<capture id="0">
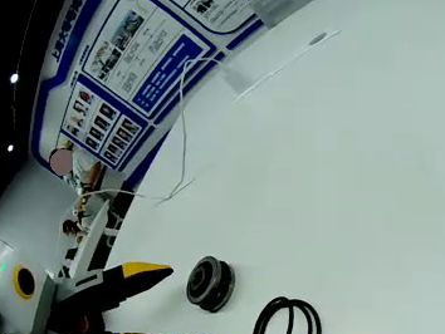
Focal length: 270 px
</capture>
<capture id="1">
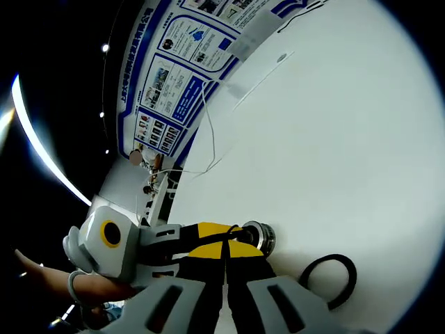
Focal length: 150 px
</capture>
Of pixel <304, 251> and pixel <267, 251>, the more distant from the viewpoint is pixel <267, 251>.
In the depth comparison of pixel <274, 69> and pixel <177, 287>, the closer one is pixel <177, 287>.
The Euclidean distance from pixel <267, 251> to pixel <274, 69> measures 407 millimeters.
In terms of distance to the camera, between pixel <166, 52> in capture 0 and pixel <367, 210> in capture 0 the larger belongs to pixel <166, 52> in capture 0.
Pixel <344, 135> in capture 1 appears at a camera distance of 104 millimeters.
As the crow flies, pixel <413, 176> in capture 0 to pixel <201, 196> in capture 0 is 273 millimeters.
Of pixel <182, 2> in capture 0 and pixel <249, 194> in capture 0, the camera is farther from pixel <182, 2> in capture 0.
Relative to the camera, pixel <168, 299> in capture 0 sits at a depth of 262 millimeters.
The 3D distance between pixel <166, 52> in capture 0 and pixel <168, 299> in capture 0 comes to 2415 millimeters.
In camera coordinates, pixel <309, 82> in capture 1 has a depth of 173 millimeters.
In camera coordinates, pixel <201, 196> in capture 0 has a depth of 358 millimeters.
